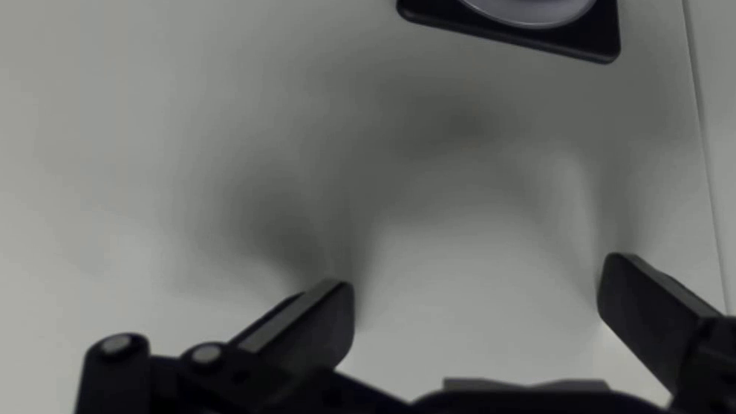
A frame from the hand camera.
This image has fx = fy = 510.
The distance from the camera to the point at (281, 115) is 17.8 cm.
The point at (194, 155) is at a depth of 17.1 cm.
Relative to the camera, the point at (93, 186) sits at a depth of 16.4 cm.
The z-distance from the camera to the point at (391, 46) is 18.9 cm.
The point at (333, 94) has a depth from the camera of 18.3 cm.
